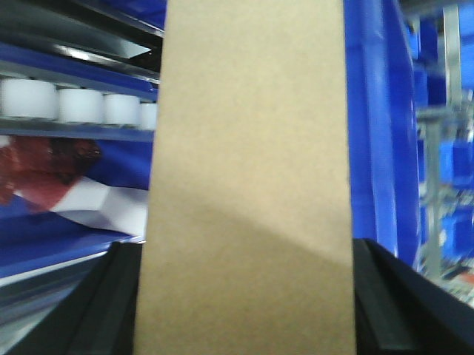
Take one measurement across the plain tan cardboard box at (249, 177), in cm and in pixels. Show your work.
Real span ≈ 5.0 cm
Opposite edges: (152, 177), (349, 177)
Span in the image = 349 − 152 = 197 px
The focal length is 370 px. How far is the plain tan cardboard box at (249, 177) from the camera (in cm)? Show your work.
Distance = focal length × real span ÷ span in the image = 370 × 5.0 ÷ 197 = 9.4 cm
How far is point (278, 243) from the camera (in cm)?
8.9
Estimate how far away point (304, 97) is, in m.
0.095
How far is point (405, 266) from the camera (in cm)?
9.2
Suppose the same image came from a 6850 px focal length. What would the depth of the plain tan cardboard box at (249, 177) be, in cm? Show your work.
Distance = focal length × real span ÷ span in the image = 6850 × 5.0 ÷ 197 = 173.9 cm
